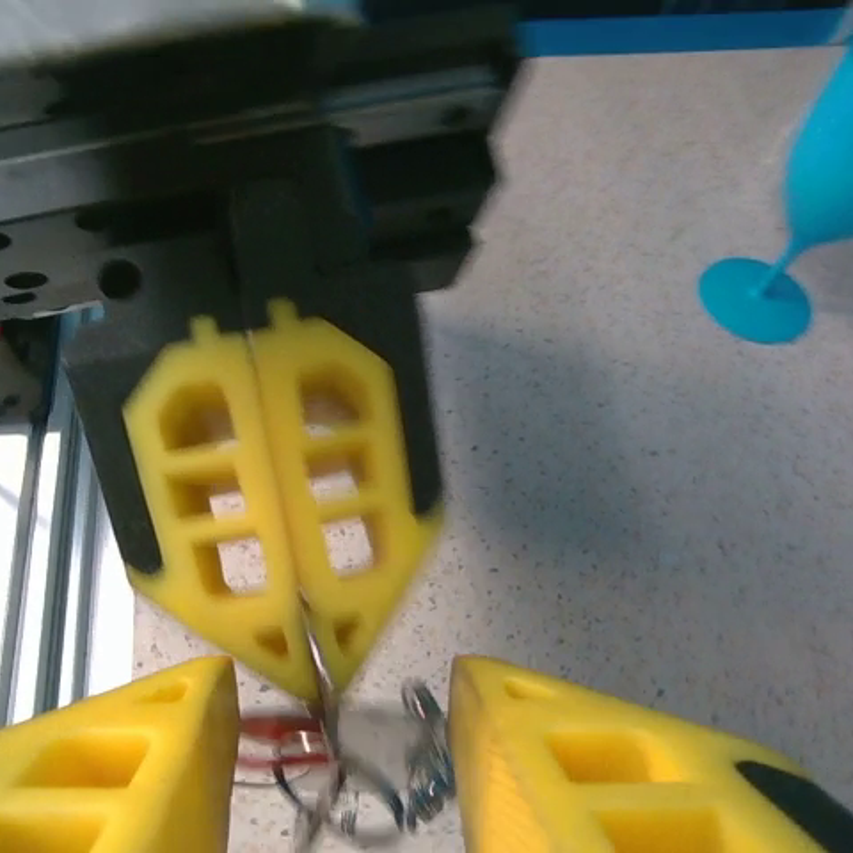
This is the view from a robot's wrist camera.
In the end effector's frame, what is the left/right and up/down move toward the blue cup located at (x=829, y=160)?
a. left: 24.7 cm, down: 4.2 cm
b. left: 24.7 cm, up: 4.2 cm
c. right: 24.7 cm, down: 4.2 cm
d. right: 24.7 cm, up: 4.2 cm
Answer: d. right: 24.7 cm, up: 4.2 cm
Tool tip moves 50 cm along its heading. Still short of the blue cup located at (x=829, y=160) afterwards?
a. Yes
b. No
Answer: b. No
